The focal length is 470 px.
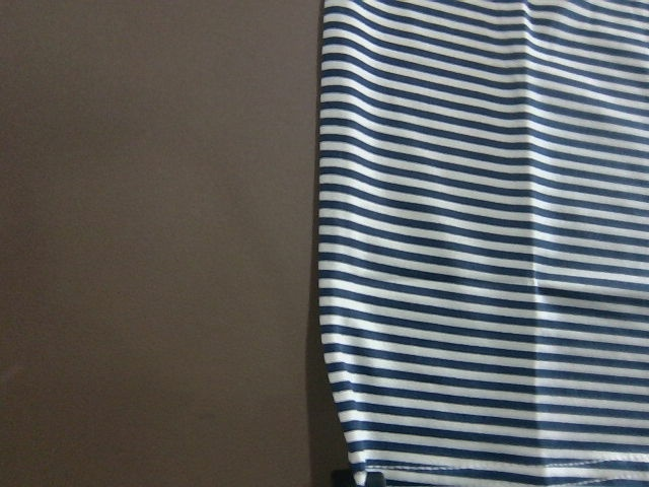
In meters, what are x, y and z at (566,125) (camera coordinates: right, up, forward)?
(0.107, 0.054, 0.208)

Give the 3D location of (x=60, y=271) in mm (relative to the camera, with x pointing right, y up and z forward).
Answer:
(-90, -9, 161)

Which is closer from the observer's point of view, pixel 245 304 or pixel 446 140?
pixel 245 304

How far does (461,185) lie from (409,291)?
0.050 metres

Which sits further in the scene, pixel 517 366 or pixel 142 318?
pixel 517 366

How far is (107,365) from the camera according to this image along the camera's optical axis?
0.522 feet

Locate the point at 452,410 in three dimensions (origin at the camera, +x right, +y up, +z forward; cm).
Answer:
(4.8, -6.1, 17.7)

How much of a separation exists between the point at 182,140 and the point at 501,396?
0.506ft

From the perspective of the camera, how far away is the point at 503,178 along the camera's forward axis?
19.7 centimetres

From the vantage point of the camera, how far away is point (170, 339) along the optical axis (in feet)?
0.536

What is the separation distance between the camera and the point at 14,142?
0.538 feet

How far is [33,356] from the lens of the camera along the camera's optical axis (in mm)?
156

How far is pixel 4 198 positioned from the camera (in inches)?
6.34

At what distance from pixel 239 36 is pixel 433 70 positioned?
0.269ft

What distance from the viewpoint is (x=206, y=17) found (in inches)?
7.12

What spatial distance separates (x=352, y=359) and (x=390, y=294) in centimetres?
2.9

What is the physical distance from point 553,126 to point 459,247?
0.073 m

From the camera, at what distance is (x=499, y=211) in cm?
19.4

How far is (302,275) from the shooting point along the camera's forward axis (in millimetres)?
173

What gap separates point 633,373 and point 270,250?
0.514 feet
